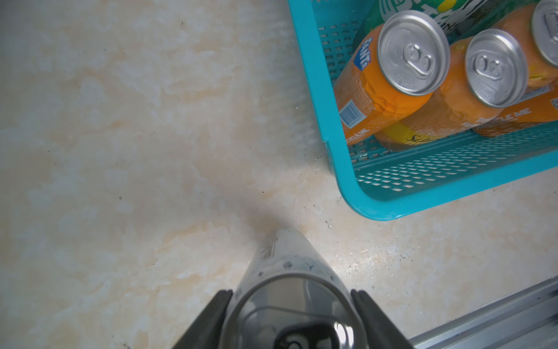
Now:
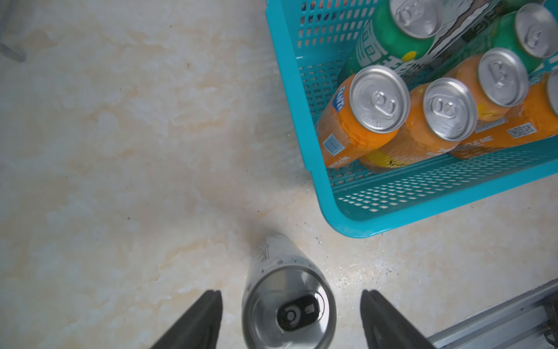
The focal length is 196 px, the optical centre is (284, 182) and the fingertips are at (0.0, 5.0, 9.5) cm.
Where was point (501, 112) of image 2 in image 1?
[552, 75]
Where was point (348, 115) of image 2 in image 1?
[374, 73]
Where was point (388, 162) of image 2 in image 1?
[410, 137]
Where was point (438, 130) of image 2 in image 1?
[481, 94]
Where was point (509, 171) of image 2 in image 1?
[542, 150]
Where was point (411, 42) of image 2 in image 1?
out of view
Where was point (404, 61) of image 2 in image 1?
[439, 12]
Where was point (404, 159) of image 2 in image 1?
[431, 133]
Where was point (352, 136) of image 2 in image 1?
[377, 100]
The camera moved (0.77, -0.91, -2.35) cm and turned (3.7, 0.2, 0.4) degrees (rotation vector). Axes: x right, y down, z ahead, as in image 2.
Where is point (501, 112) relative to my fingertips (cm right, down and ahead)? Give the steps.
Match in image 1: (552, 75)
Lens distortion: small
With the camera's turn undone = (552, 75) rotated by (-3.7, -0.2, -0.4) degrees = (541, 90)
Parallax in x = 541 − 501 = 40 px
Pixels from centre = 541 − 284 = 257 px
Depth = (focal length × move right − pixels from centre × move ahead) / parallax = (196 × 0.77 − 257 × (-2.35)) / 40 = (150.92 − (-603.95)) / 40 = 754.87 / 40 = 18.9 cm
Right of the camera ≈ 20.9 cm
Down from the camera ≈ -6.5 cm
Offset = (right, down, depth) − fingertips = (20.9, -6.5, 18.9) − (0.0, 5.0, 9.5) = (20.9, -11.5, 9.4) cm
Between the fingers? no
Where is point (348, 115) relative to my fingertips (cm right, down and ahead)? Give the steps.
Match in image 1: (374, 73)
Lens distortion: small
With the camera's turn undone = (374, 73) rotated by (-3.7, -0.2, -0.4) degrees = (370, 89)
Parallax in y = 89 − 115 = -26 px
Pixels from centre = 89 − 182 = -93 px
Depth = (focal length × move down − pixels from centre × move ahead) / parallax = (196 × (-0.91) − (-93) × (-2.35)) / (-26) = (-178.36 − 218.55) / (-26) = -396.91 / (-26) = 15.3 cm
Right of the camera ≈ 5.0 cm
Down from the camera ≈ -4.9 cm
Offset = (right, down, depth) − fingertips = (5.0, -4.9, 15.3) − (0.0, 5.0, 9.5) = (5.0, -9.9, 5.8) cm
Between the fingers? no
